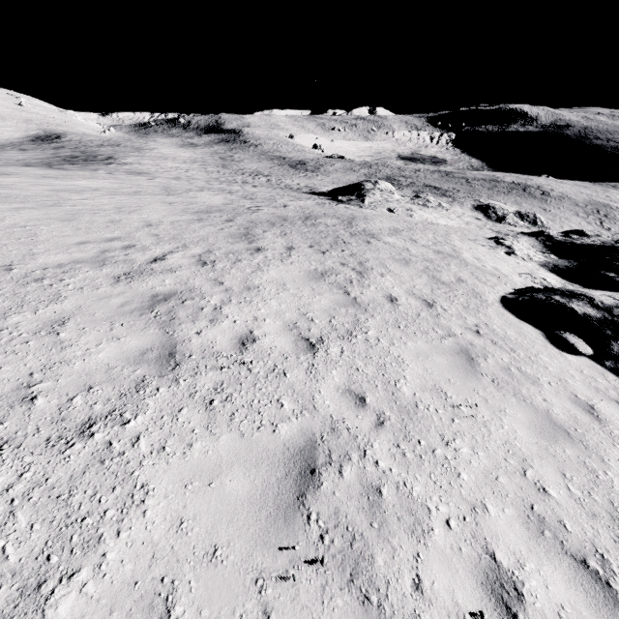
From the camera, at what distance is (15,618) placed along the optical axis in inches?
78.6

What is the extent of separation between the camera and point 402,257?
459 inches

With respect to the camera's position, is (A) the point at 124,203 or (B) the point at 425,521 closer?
(B) the point at 425,521

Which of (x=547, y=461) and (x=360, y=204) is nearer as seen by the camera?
(x=547, y=461)

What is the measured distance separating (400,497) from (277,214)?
15.0 m

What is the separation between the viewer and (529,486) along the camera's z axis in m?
3.63

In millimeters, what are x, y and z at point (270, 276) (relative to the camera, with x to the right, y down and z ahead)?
(-977, -833, 7723)

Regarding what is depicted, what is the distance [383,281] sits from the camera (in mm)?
8750

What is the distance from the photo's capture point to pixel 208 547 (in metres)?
2.52

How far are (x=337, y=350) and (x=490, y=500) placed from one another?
2.83m

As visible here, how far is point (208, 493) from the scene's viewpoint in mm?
2889

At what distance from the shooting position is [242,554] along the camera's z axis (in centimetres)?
252

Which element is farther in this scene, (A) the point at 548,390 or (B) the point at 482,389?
(A) the point at 548,390

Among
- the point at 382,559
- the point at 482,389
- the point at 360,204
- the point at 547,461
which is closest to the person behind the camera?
the point at 382,559

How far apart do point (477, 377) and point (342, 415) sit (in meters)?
2.88

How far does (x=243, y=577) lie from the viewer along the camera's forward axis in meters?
2.39

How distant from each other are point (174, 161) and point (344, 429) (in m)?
66.7

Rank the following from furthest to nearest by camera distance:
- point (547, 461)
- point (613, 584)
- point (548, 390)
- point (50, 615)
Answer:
point (548, 390) → point (547, 461) → point (613, 584) → point (50, 615)

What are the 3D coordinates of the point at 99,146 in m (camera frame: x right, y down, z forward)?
(-50.08, -38.80, 73.69)

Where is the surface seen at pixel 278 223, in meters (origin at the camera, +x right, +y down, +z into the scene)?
(-1.41, -3.83, 13.85)

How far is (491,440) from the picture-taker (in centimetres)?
417

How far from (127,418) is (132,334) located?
167 centimetres

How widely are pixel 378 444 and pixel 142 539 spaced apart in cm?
253
